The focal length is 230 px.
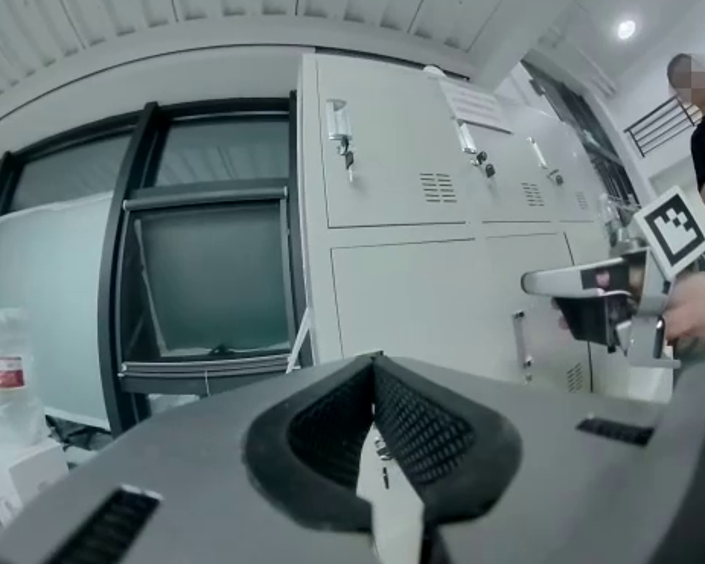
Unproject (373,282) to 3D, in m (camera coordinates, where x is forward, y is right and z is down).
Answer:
(0.329, 0.030, 0.001)

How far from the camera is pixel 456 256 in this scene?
36.4cm

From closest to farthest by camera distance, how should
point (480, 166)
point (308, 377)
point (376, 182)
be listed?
point (308, 377), point (376, 182), point (480, 166)

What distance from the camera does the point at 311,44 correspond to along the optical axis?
2.899 ft

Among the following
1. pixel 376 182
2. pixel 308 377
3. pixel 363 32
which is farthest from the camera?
pixel 363 32

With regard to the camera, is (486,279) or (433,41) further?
(433,41)

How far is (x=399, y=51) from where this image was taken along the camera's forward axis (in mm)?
964

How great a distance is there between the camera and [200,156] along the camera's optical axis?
1117 millimetres

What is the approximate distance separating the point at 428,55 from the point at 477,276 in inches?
61.74

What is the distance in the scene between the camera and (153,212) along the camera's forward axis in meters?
0.96

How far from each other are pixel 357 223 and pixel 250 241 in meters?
0.91

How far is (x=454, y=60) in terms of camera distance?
102.1 centimetres

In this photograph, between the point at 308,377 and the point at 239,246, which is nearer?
the point at 308,377

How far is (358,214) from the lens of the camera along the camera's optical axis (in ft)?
1.11

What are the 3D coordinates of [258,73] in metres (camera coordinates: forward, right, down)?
(0.946, -0.564, -1.164)

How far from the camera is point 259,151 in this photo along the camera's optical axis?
1.19 m

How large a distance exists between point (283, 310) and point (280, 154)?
35.54 inches

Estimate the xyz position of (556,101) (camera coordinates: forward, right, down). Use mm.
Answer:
(2348, 3529, -2963)

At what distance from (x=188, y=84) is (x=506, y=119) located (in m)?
1.63

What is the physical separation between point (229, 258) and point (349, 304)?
96.1 cm

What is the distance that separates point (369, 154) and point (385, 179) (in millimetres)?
55

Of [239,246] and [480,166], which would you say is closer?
[480,166]

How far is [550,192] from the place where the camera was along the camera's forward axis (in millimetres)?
463
